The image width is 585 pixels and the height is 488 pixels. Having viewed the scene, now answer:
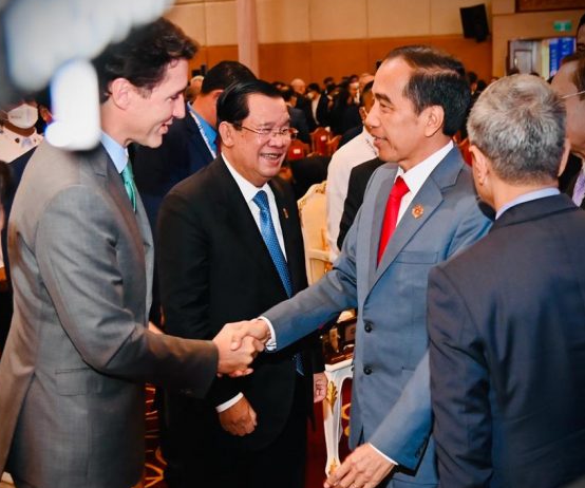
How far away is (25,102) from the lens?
13.8ft

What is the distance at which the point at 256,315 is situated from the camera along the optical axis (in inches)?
91.4

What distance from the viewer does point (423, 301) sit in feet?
6.49

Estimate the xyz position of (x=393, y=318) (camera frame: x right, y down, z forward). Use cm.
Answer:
(26, 19, 201)

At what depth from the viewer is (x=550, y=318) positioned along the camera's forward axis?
1537 mm

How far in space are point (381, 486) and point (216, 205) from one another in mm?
935

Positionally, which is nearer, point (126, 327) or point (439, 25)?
point (126, 327)

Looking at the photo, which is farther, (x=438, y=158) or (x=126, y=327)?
(x=438, y=158)

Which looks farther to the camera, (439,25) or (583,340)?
(439,25)

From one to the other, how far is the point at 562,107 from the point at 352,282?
0.94 m

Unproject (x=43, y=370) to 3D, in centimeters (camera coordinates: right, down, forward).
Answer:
(-55, 28, 168)

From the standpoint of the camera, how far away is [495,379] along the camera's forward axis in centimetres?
159

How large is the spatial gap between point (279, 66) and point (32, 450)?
517 inches

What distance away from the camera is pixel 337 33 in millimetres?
13485

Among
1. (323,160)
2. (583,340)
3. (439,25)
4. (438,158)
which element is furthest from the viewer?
(439,25)

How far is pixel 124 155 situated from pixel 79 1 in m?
12.1

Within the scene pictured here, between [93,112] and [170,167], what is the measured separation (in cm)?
214

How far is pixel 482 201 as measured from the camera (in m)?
1.98

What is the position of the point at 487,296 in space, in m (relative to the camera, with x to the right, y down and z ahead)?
(0.39, 0.10, 1.54)

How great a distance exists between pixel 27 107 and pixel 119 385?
283 centimetres

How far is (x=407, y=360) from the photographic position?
200 centimetres

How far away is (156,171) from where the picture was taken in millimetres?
3924

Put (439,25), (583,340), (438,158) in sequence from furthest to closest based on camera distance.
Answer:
(439,25)
(438,158)
(583,340)
